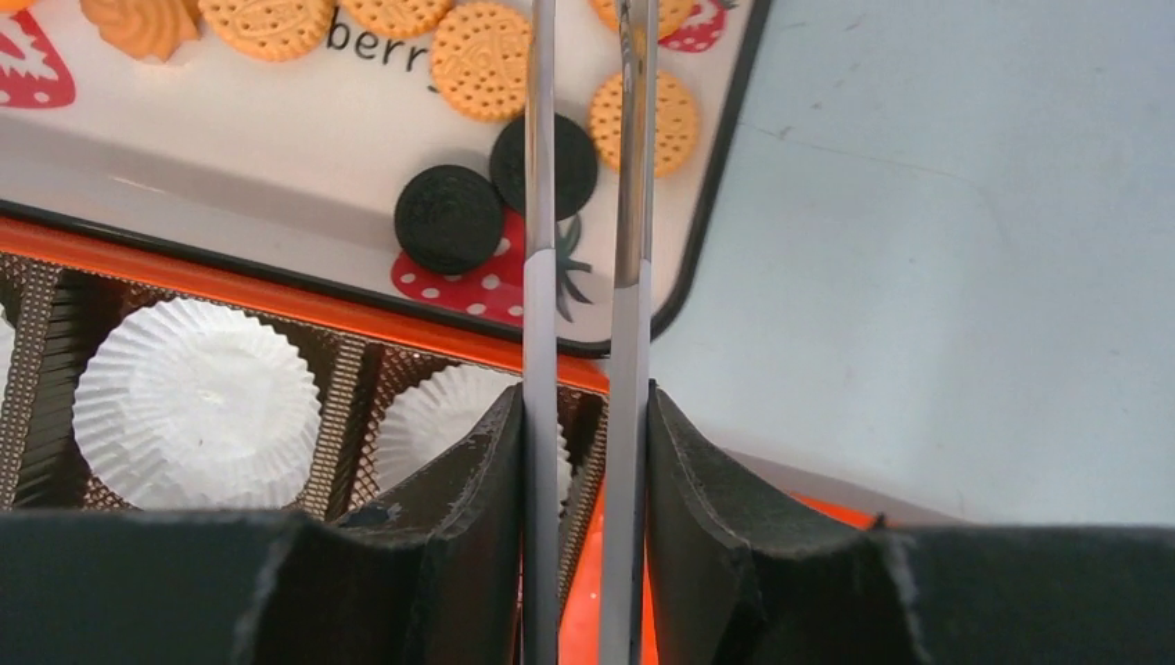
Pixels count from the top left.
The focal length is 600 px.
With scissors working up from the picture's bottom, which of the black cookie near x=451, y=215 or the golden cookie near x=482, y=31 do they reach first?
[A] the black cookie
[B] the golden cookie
A
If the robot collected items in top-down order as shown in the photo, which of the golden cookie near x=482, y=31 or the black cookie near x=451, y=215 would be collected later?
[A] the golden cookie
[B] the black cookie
B
